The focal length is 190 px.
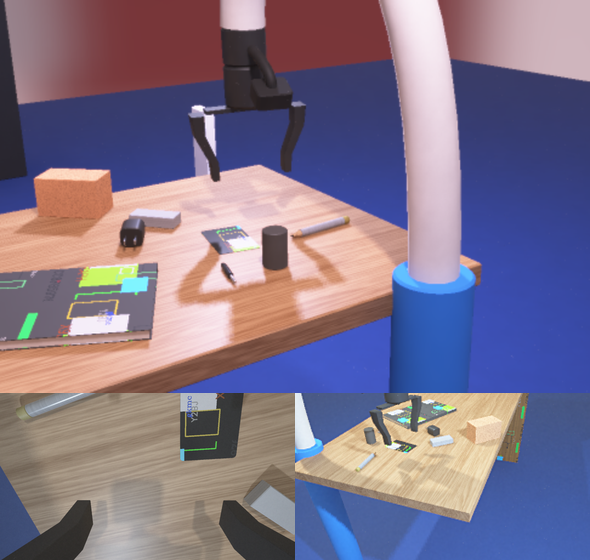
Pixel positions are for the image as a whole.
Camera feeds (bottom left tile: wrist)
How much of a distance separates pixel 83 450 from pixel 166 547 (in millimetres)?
148

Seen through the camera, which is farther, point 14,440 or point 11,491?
point 11,491

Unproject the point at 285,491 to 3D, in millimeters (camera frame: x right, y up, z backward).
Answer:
(145, -16, -199)

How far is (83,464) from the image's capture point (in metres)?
0.189

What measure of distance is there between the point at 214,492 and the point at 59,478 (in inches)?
6.36

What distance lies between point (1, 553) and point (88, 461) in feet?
4.292

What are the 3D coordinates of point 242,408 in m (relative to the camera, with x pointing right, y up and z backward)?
(0.084, 0.060, -0.167)

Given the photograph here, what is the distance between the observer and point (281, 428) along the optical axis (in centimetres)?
17.4

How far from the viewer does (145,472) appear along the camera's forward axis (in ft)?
0.628

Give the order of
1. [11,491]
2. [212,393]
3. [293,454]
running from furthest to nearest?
1. [11,491]
2. [293,454]
3. [212,393]

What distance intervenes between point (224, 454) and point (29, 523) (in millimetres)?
1145

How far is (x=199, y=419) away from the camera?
170 millimetres

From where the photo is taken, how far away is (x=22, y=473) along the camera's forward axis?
7.58 inches

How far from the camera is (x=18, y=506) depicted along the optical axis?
3.240 feet

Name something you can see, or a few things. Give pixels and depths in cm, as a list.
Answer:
- pen (48, 404): 15.7 cm
- block (273, 505): 18.8 cm
- card (209, 425): 17.2 cm

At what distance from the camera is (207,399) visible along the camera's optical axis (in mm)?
164

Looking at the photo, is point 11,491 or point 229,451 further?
point 11,491

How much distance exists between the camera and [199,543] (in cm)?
22.7
